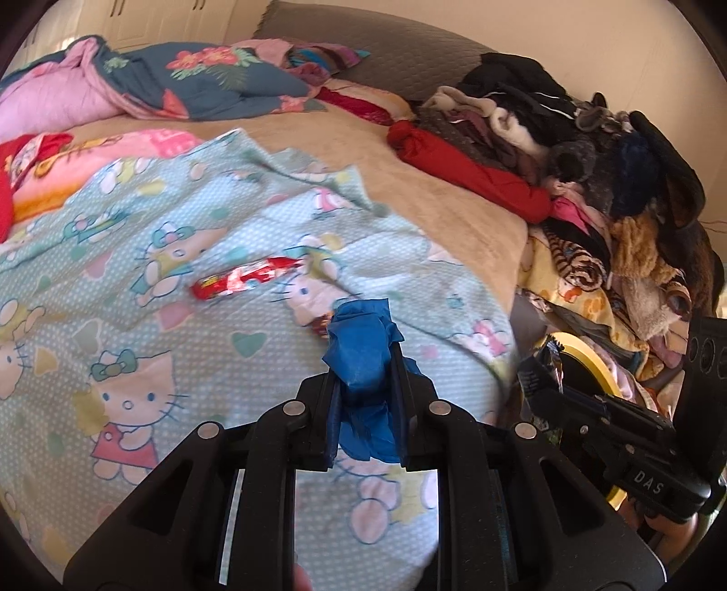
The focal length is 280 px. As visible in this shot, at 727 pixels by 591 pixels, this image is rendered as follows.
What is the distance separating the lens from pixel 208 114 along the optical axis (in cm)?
53.9

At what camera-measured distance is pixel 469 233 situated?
50.1 centimetres

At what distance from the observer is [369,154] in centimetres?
64.6

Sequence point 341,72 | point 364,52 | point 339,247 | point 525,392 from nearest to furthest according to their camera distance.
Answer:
point 525,392 → point 339,247 → point 364,52 → point 341,72

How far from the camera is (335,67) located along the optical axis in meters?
1.122

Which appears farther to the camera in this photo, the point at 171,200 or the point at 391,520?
the point at 171,200

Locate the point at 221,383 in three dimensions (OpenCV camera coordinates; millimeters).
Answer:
(-104, 68, 177)

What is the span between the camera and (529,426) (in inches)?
2.55

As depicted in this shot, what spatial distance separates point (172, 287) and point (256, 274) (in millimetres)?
80

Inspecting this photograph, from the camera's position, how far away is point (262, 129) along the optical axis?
588 mm

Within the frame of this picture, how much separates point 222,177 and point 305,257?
0.158m

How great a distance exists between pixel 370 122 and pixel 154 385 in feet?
3.594

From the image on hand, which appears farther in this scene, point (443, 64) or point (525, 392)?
point (443, 64)

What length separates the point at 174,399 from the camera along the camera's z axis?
0.504 feet

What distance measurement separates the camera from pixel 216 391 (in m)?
0.171

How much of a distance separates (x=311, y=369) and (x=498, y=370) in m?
0.192

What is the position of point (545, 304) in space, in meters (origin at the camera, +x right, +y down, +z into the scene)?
(0.603, 0.050, 0.785)

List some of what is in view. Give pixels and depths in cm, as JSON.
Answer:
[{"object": "crumpled blue glove", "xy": [361, 350], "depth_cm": 9.9}, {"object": "pale green cartoon-cat blanket", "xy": [136, 255], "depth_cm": 20.6}, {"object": "red candy wrapper", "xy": [246, 277], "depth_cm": 23.7}]
